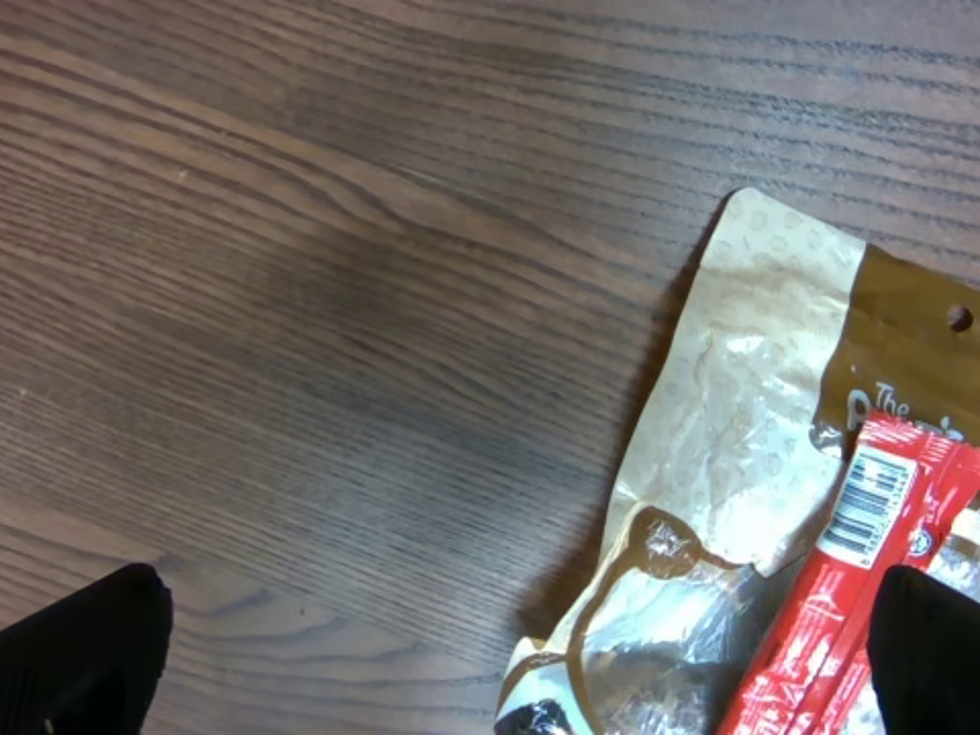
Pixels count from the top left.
[request] What's your best estimate of how long the barcode at pixel x=876, y=486 is (centimeters)? Roughly is fine.
[reply] 3cm
